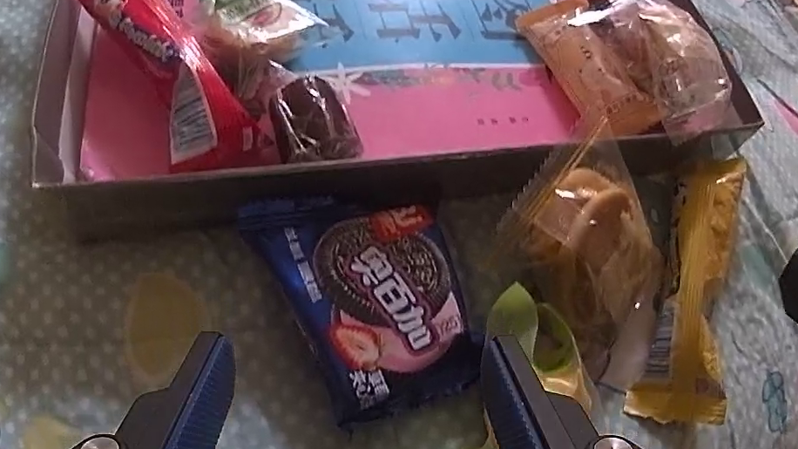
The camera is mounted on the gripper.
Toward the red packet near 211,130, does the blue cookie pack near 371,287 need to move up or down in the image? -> up
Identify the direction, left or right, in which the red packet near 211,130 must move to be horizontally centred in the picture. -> right
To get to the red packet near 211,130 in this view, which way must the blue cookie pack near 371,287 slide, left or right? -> left
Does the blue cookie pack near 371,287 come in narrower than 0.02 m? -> no
